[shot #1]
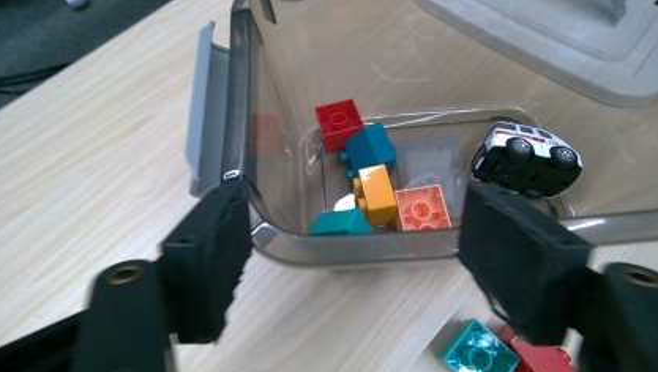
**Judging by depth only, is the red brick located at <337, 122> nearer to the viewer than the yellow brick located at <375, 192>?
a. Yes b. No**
b.

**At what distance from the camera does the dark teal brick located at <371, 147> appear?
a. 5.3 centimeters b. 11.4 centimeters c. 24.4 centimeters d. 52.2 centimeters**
c.

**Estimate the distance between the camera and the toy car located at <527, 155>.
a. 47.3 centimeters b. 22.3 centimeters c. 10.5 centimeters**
b.

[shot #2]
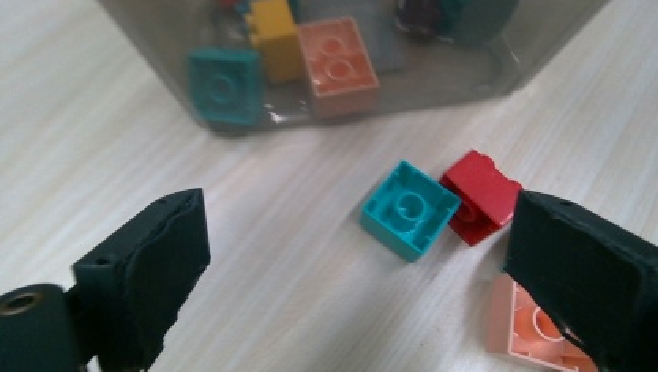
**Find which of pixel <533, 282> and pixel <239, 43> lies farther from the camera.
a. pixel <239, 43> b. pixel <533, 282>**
a.

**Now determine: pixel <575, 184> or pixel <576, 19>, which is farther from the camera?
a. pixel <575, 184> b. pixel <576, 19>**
a.

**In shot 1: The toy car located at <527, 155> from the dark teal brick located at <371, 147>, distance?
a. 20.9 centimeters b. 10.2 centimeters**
b.

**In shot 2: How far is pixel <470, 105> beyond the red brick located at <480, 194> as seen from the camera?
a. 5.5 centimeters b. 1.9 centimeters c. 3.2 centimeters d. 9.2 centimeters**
a.

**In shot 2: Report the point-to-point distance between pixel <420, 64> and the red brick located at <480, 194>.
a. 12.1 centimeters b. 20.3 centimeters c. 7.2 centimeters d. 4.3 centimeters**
c.

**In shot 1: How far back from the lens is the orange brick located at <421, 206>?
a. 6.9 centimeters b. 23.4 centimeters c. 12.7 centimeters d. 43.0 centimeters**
b.

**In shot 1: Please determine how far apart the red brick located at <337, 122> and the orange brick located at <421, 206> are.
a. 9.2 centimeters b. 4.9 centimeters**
a.

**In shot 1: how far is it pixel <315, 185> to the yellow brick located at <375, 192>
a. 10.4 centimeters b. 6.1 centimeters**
b.

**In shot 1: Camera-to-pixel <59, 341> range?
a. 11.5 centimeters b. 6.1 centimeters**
b.

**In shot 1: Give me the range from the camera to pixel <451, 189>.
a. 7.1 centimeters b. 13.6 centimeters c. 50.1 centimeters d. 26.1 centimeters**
d.

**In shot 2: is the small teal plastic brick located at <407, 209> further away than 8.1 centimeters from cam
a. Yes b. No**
a.

